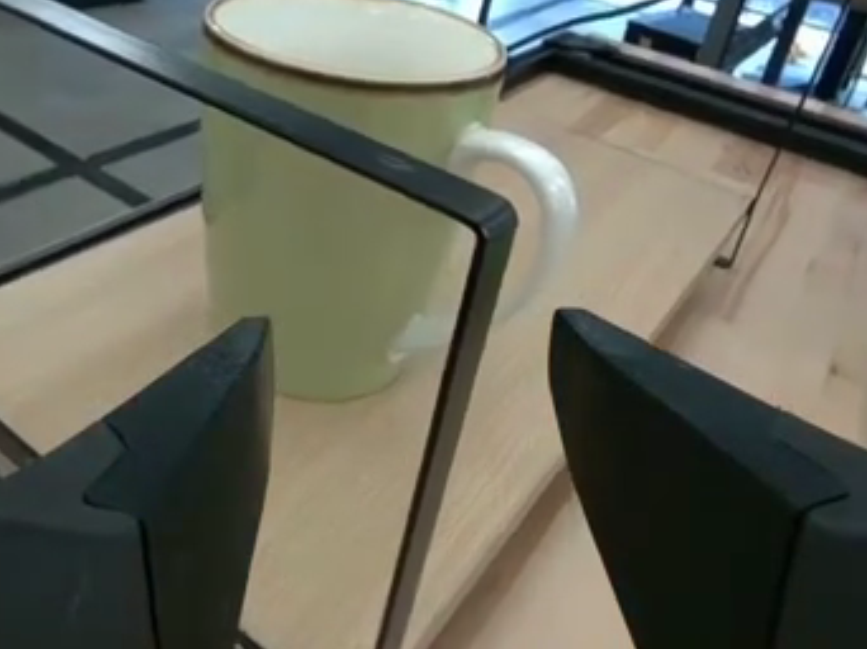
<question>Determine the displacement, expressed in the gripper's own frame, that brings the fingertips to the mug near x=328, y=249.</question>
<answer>Left 1.2 centimeters; down 4.2 centimeters; forward 13.3 centimeters</answer>
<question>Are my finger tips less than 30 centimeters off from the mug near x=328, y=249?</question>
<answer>Yes</answer>
